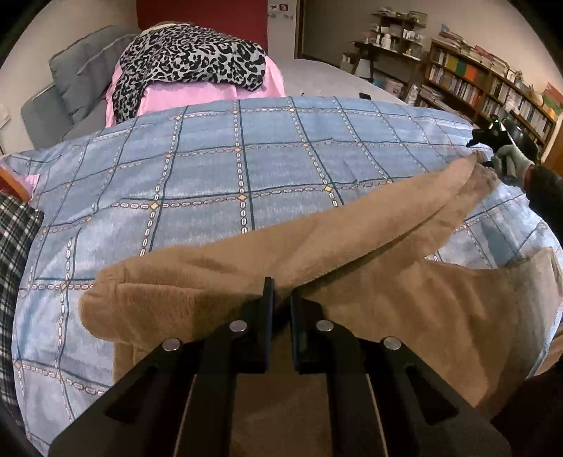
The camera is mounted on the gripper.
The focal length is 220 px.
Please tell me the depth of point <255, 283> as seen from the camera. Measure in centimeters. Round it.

About 13 centimeters.

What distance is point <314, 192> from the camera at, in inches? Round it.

12 inches from the camera.

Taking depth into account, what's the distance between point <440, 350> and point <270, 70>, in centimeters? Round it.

They're about 101 centimeters apart.

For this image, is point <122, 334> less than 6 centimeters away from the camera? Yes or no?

no

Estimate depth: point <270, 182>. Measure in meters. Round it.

Maybe 0.32 meters.

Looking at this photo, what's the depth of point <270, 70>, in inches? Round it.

It's roughly 29 inches from the lens.

